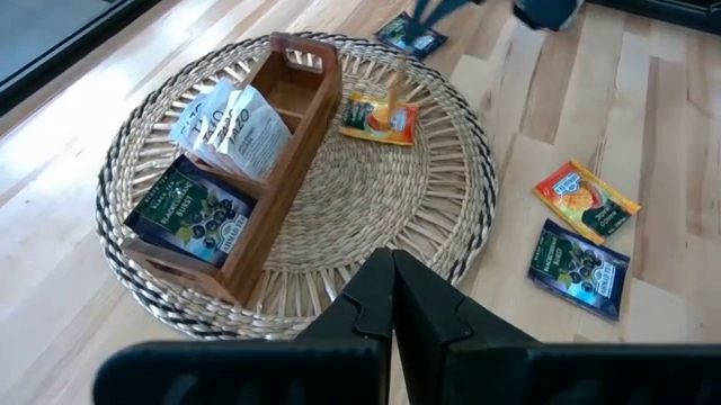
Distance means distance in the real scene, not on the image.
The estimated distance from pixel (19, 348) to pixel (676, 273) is 532 millimetres.
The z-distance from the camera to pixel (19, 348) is 267 millimetres.
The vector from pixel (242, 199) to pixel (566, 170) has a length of 312 millimetres.
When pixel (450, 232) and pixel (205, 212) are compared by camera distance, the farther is pixel (450, 232).
